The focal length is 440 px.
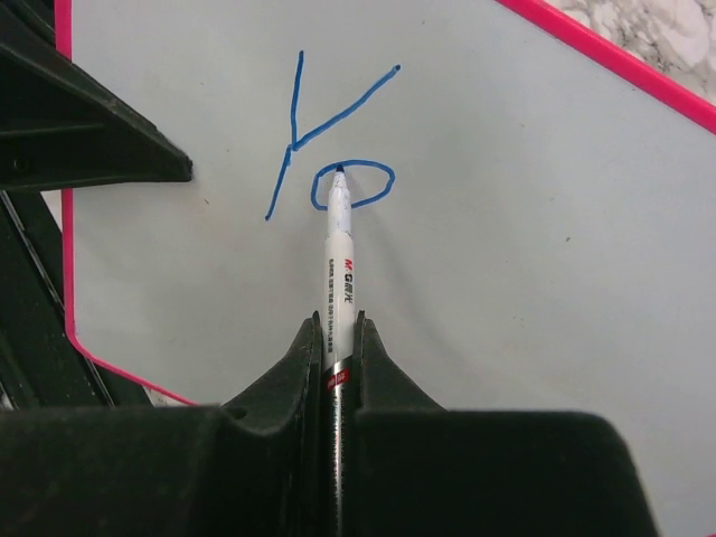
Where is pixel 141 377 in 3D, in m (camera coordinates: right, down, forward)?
(-0.151, 0.073, 0.299)

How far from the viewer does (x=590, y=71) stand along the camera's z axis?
0.126 m

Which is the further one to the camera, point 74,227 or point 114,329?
point 114,329

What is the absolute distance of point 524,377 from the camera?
0.213m

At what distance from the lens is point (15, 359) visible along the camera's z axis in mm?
363

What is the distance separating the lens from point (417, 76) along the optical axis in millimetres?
139

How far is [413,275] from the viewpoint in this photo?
189 mm

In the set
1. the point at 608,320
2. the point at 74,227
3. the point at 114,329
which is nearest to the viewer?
the point at 608,320

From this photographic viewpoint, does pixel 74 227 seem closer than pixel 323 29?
No

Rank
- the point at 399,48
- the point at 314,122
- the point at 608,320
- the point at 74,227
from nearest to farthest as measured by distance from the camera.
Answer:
the point at 399,48
the point at 314,122
the point at 608,320
the point at 74,227

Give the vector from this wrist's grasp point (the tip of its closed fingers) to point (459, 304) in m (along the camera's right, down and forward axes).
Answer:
(0.049, -0.005, 0.044)

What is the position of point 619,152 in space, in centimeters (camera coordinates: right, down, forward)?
(8.2, -3.8, 13.9)

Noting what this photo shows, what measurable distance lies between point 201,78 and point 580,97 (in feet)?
0.420

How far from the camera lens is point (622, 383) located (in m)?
0.201

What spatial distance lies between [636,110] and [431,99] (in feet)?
0.201

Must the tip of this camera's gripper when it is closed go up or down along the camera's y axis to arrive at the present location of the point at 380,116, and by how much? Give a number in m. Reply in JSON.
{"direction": "up", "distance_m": 0.072}

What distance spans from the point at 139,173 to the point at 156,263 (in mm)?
57

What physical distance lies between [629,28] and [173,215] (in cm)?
45.7

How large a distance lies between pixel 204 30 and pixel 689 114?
15.6cm

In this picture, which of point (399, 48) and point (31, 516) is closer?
point (31, 516)

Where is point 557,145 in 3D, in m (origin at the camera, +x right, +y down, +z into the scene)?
(0.064, -0.041, 0.142)

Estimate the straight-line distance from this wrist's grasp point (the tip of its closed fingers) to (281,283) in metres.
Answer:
0.072

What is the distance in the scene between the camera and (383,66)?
14.0cm

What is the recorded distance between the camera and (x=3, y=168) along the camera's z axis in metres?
0.176

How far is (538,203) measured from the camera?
0.156 meters

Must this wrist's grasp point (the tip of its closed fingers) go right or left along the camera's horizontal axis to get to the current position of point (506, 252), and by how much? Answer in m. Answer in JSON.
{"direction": "right", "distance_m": 0.063}

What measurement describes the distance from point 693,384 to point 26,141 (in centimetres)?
30.1
